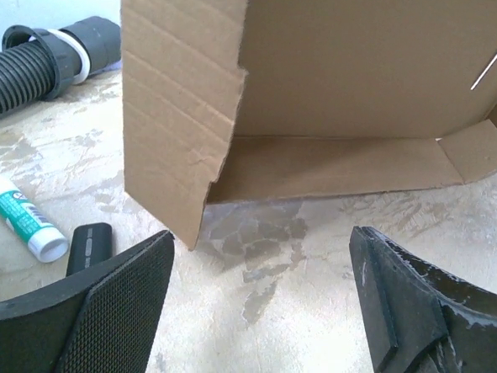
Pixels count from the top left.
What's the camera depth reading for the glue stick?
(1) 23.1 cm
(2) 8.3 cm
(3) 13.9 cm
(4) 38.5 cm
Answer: 1
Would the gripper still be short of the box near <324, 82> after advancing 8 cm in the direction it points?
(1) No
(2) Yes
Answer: 2
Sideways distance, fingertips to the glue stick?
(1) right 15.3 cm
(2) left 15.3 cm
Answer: 2
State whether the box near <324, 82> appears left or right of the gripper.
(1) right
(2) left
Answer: 1
